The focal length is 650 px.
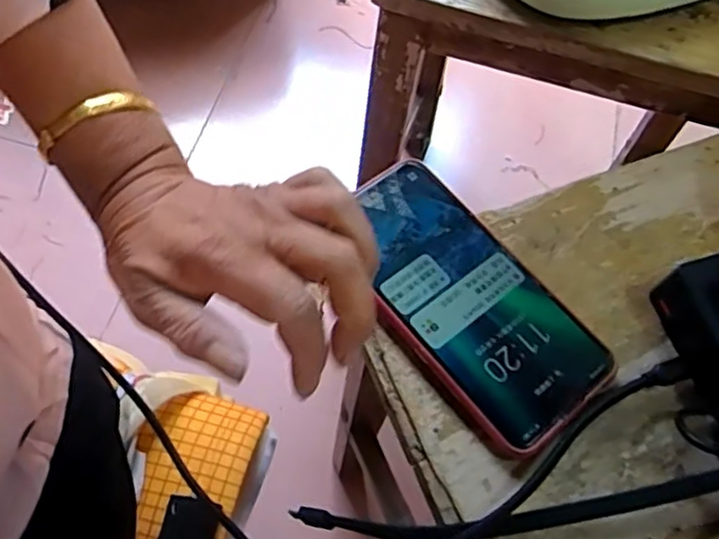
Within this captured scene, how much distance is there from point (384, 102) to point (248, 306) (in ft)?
1.224

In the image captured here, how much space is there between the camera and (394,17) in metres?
0.505

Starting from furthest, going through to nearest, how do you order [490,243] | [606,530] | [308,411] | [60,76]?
1. [308,411]
2. [490,243]
3. [606,530]
4. [60,76]

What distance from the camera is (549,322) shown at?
0.338m

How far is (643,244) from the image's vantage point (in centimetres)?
37.9

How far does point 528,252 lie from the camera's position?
36.9 centimetres

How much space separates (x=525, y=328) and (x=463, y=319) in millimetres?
32

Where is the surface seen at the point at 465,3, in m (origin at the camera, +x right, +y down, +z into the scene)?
(0.077, -0.194, 0.476)

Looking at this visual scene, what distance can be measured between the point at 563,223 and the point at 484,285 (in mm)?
72

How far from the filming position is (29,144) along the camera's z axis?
918 mm

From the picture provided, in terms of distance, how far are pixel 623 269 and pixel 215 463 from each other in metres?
0.310

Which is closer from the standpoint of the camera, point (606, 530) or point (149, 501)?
point (606, 530)

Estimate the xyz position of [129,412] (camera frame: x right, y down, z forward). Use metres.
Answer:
(-0.171, 0.106, 0.485)

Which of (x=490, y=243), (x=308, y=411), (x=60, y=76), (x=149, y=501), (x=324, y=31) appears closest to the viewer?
(x=60, y=76)

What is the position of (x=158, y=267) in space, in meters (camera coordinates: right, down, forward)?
(-0.081, -0.001, 0.263)

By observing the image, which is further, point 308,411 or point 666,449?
point 308,411

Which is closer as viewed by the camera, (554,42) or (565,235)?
(565,235)

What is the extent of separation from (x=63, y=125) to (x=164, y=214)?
0.192 feet

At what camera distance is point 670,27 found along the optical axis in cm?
48.3

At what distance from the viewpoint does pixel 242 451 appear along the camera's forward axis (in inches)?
19.03

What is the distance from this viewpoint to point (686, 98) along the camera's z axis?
49.1 cm

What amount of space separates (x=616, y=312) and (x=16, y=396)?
0.306m

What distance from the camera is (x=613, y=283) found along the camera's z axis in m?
0.364
